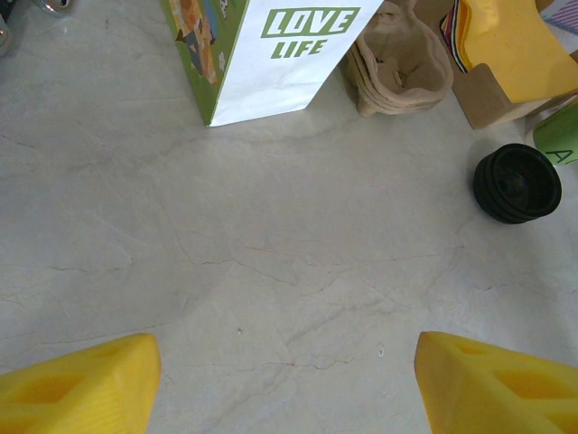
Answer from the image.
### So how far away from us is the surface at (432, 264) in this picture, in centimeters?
37.9 centimeters

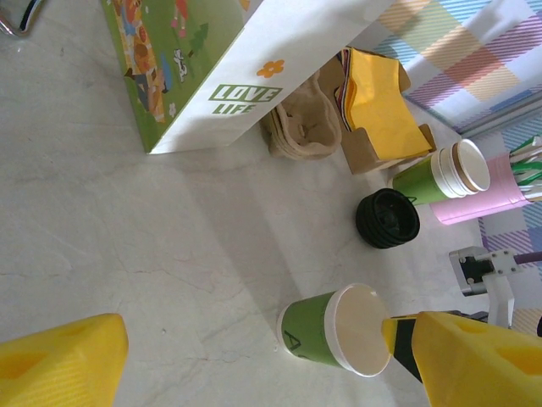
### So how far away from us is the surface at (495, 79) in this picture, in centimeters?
75.4 centimeters

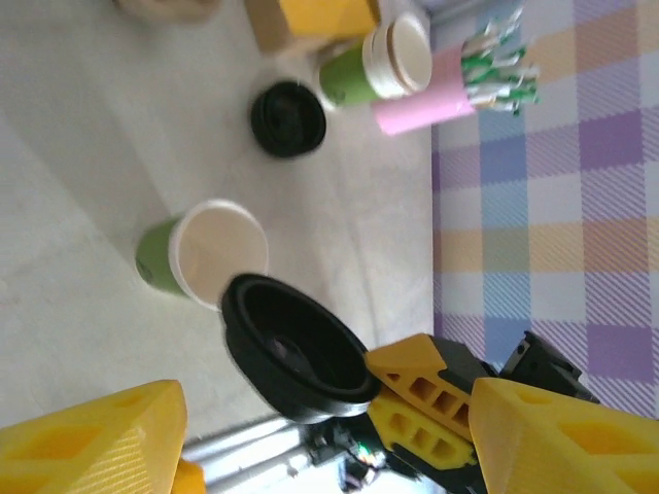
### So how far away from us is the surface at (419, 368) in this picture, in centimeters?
19.2 centimeters

